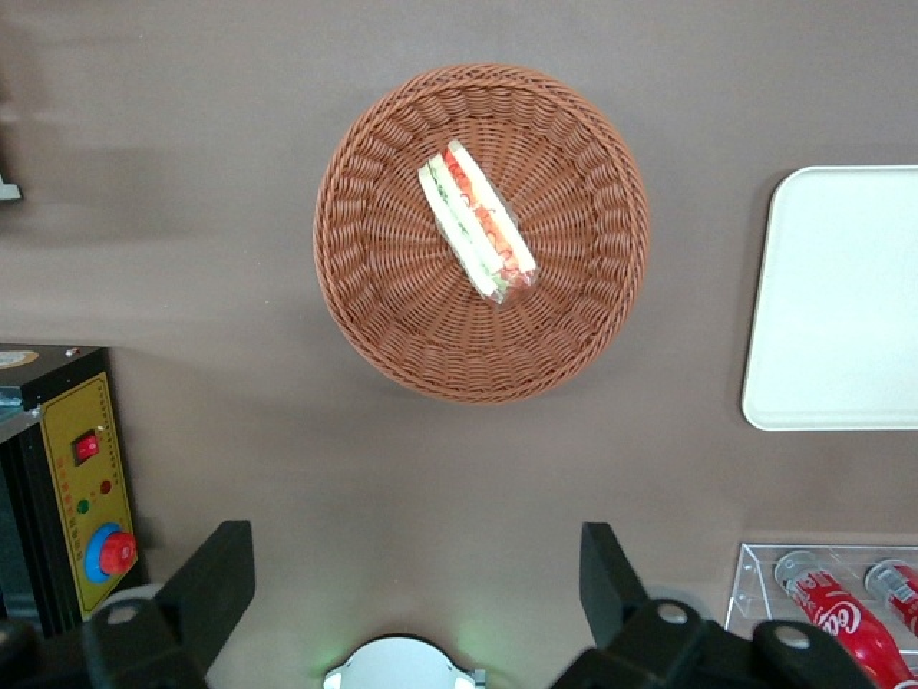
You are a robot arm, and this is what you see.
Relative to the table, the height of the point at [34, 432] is 4.5 in.
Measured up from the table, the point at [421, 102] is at 1.9 in.
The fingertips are 16.1 in off the table.
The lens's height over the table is 21.6 in.
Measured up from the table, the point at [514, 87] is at 2.3 in.
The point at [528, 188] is 0.9 in above the table.
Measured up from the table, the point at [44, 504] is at 4.7 in.
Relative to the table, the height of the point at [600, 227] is 0.9 in.
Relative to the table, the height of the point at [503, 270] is 5.1 in.
